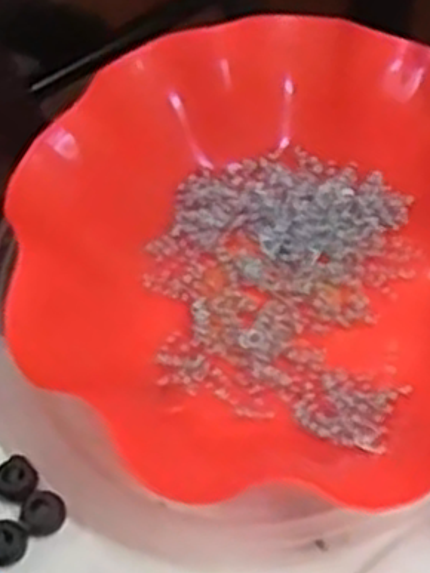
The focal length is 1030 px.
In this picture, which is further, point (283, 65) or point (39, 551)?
point (283, 65)

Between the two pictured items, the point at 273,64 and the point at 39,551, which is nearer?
the point at 39,551

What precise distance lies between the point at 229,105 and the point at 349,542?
0.208 meters

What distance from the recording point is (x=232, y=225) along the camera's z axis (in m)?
0.485

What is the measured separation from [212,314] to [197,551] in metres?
0.105

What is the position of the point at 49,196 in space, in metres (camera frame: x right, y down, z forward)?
(-0.071, -0.039, 0.447)

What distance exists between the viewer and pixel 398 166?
18.94 inches

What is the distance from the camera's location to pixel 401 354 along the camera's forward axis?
45.3 cm

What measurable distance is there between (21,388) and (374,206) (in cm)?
17.9

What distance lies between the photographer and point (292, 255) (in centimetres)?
47.2

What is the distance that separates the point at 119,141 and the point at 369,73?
12.0 cm

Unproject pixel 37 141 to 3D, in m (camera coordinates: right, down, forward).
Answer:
(-0.075, -0.062, 0.444)

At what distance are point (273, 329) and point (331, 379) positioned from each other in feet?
0.113

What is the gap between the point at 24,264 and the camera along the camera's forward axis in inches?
16.61

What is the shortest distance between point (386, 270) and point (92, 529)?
0.173 meters

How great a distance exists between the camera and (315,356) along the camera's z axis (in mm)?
454

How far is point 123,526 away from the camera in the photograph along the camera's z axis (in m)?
0.426

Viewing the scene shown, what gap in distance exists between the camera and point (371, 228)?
474mm

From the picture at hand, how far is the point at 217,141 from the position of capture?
491 mm

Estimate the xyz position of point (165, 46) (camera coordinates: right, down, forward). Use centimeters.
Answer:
(-2.2, -10.9, 46.9)
